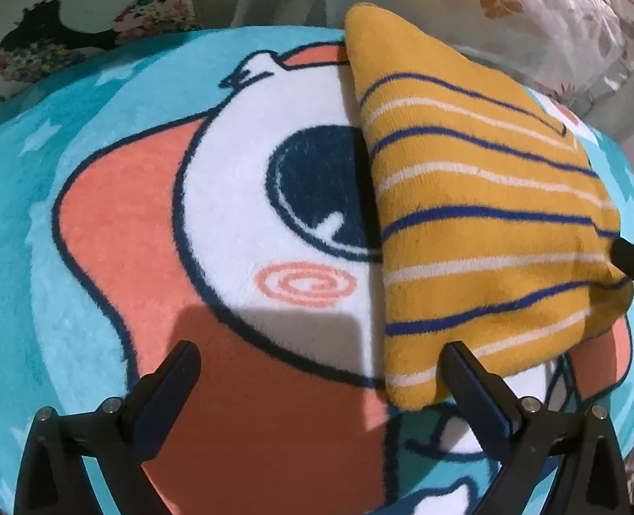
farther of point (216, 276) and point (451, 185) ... Point (216, 276)
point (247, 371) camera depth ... 12.0 cm
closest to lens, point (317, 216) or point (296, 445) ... Point (296, 445)
